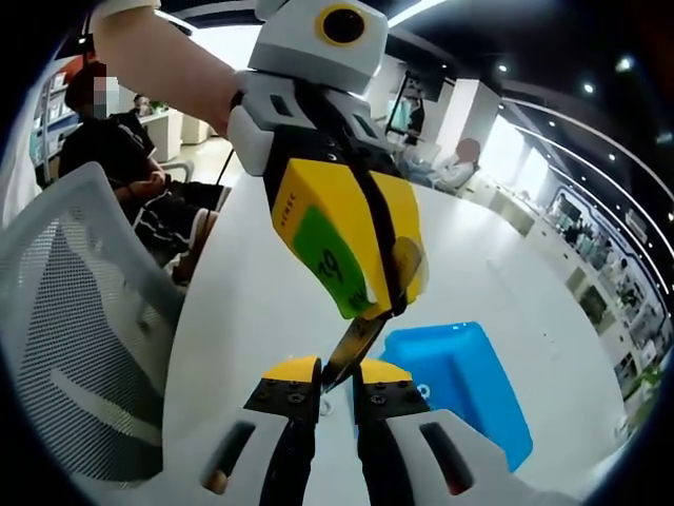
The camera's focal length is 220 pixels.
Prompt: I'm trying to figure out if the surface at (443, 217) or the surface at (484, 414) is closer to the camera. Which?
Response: surface at (484, 414)

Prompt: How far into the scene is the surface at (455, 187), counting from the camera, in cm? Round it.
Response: 176

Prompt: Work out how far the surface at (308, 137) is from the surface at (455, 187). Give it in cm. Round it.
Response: 210

